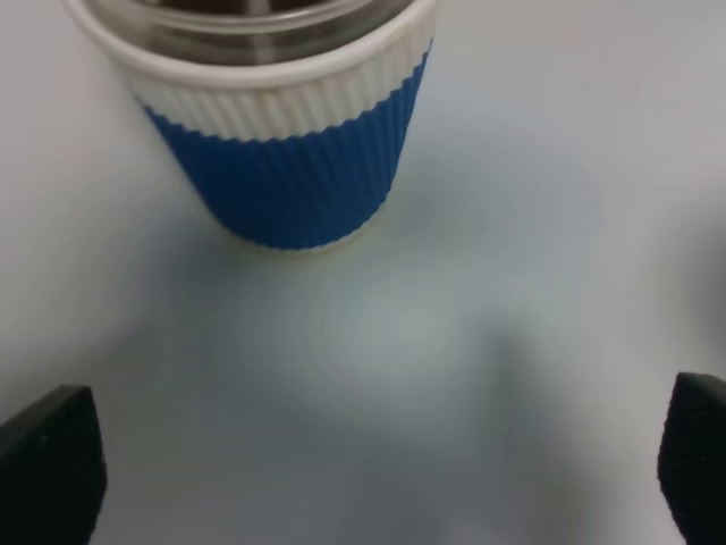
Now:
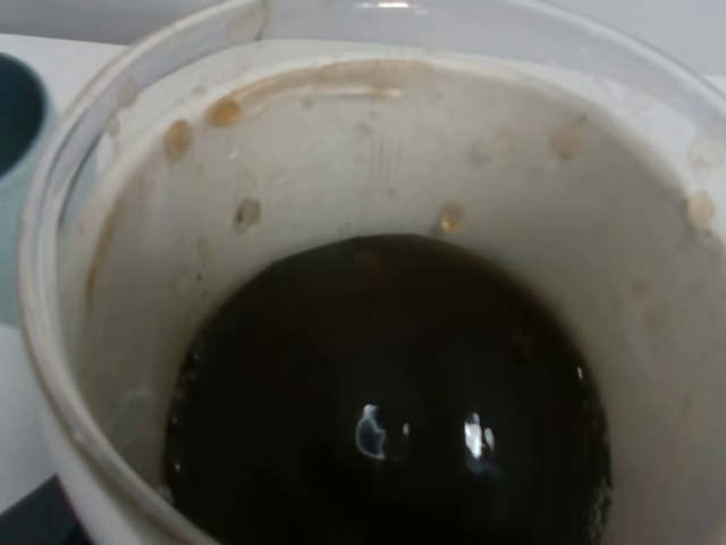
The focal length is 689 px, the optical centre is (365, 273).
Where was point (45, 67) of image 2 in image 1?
out of view
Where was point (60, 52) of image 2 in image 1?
out of view
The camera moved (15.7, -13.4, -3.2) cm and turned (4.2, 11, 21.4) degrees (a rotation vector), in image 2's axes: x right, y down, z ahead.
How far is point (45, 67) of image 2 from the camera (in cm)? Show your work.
Match in image 1: out of view, so can't triangulate
Depth ≈ 38.3 cm
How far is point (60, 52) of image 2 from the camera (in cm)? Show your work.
Match in image 1: out of view, so can't triangulate
Depth ≈ 39.1 cm
